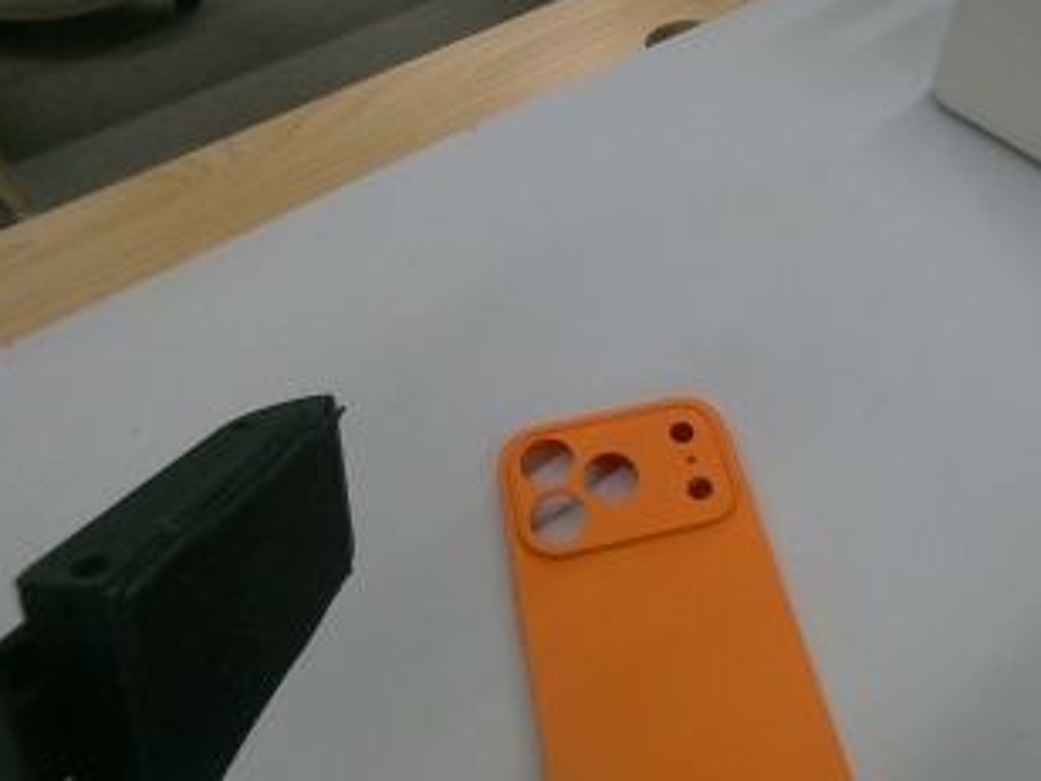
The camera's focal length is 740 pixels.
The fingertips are 12 centimetres off the table.
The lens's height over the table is 22 centimetres.
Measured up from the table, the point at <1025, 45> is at 5 centimetres.
